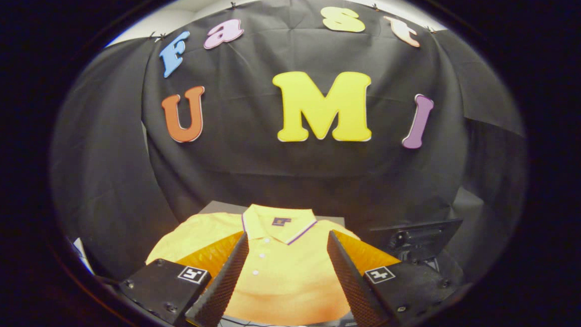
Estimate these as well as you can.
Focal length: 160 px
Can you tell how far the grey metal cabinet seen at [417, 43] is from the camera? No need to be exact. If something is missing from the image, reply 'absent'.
absent
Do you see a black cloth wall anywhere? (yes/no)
yes
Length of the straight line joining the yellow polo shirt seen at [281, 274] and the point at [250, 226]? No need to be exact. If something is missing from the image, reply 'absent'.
0.15 m
